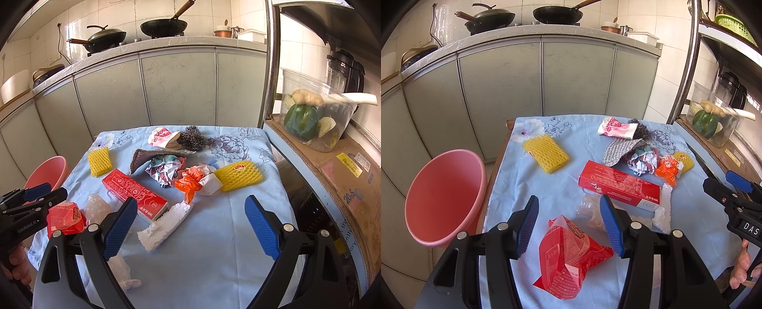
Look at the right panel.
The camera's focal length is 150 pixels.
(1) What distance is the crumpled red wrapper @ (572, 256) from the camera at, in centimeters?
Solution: 11.2
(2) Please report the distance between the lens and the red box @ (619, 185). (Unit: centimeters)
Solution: 21.4
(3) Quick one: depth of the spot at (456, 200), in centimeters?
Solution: 30.2
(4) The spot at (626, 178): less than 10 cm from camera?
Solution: nope
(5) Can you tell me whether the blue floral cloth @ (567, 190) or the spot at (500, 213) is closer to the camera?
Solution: spot at (500, 213)
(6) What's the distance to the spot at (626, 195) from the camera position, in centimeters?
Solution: 20.6
